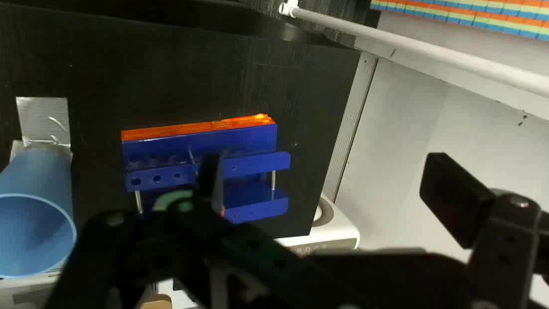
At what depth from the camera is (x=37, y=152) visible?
0.39 m

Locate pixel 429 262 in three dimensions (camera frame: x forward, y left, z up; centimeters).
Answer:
(9.3, -3.9, -2.7)

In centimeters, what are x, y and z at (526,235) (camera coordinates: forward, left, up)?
(9.4, -6.3, -2.0)

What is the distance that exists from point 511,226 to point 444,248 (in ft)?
5.06

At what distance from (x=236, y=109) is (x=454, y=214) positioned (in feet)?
1.20

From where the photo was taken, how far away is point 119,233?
0.10m

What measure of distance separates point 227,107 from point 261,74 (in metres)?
0.06

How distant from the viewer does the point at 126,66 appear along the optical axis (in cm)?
40.4

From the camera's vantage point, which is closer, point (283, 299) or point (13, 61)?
point (283, 299)

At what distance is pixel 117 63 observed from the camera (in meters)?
0.40

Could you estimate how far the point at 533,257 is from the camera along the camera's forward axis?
87 mm

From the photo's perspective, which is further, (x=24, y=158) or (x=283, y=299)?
(x=24, y=158)

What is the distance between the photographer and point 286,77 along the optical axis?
0.49m

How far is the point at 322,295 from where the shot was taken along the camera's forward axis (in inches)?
2.77

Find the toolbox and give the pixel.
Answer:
(252, 137)

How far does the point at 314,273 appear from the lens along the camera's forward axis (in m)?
0.08

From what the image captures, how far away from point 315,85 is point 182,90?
186 mm

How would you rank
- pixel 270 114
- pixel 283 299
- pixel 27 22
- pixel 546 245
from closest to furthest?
1. pixel 283 299
2. pixel 546 245
3. pixel 27 22
4. pixel 270 114
